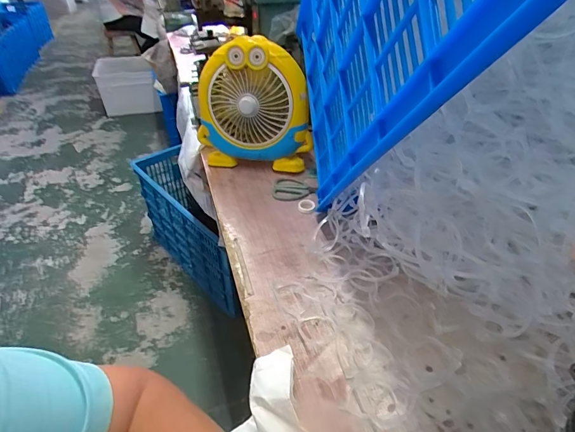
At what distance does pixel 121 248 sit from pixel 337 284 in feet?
4.677

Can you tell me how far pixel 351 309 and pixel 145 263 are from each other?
1.314m

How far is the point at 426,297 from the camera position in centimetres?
56.1

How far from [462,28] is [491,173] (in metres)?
0.242

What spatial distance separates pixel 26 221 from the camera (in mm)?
1906

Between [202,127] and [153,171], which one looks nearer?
[202,127]

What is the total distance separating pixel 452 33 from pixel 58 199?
2272mm

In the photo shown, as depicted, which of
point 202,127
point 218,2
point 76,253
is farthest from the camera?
point 76,253

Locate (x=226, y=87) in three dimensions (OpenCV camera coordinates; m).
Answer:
(-0.139, -0.290, 0.829)

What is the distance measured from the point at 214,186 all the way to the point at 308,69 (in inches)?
13.11

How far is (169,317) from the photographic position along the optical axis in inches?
56.19

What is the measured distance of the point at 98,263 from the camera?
1.665m

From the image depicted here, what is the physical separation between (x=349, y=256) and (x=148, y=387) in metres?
0.403

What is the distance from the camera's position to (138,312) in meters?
1.427

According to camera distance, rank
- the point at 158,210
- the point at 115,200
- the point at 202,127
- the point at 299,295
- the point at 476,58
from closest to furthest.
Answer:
1. the point at 476,58
2. the point at 299,295
3. the point at 202,127
4. the point at 158,210
5. the point at 115,200

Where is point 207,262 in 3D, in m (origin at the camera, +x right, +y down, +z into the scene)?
(-0.308, 0.179, 1.404)

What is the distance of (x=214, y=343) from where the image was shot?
1363 millimetres

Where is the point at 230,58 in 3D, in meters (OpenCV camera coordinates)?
(-0.118, -0.328, 0.761)

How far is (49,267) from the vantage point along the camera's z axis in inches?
63.76

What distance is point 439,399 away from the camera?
457mm

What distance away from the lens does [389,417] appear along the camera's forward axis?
43.2 cm

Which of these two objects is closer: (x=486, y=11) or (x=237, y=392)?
(x=486, y=11)

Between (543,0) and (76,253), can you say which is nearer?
(543,0)
